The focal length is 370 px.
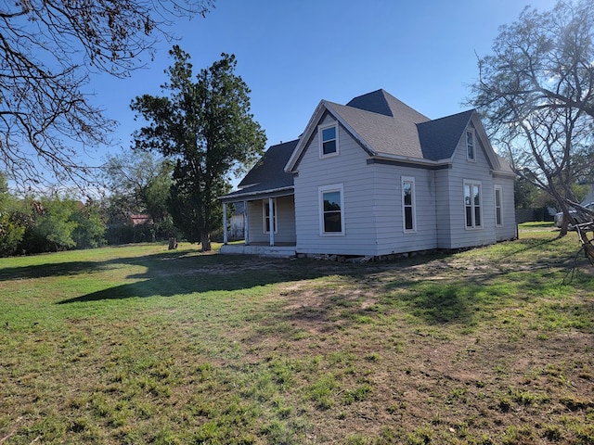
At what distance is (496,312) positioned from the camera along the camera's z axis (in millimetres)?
5699

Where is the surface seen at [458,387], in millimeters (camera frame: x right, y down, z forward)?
(1482, 1516, 3426)

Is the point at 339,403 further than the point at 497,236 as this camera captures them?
No

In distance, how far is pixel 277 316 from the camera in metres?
6.10

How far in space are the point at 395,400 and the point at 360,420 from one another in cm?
45

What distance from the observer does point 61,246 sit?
26.8 meters

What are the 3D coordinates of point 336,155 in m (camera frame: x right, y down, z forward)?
(1.40, -2.40, 13.34)

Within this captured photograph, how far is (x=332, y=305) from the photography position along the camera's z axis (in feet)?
22.0

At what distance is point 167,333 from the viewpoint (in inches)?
212

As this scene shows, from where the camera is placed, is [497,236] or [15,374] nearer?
[15,374]

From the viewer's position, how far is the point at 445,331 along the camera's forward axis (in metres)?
5.00

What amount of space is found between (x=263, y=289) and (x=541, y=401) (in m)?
6.08

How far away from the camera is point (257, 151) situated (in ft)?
69.8

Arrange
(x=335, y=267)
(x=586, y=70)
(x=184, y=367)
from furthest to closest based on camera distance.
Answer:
(x=586, y=70) > (x=335, y=267) > (x=184, y=367)

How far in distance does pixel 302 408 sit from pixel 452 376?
155 cm

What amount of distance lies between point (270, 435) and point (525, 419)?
6.47 ft

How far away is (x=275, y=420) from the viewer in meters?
3.01

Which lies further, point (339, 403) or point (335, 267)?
point (335, 267)

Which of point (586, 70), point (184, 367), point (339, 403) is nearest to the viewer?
point (339, 403)

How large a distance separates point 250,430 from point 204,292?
19.0 feet

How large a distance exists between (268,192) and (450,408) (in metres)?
14.1

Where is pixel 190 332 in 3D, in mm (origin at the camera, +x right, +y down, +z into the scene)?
(-1531, 1584, 5395)

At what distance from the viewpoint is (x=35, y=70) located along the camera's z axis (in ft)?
16.1
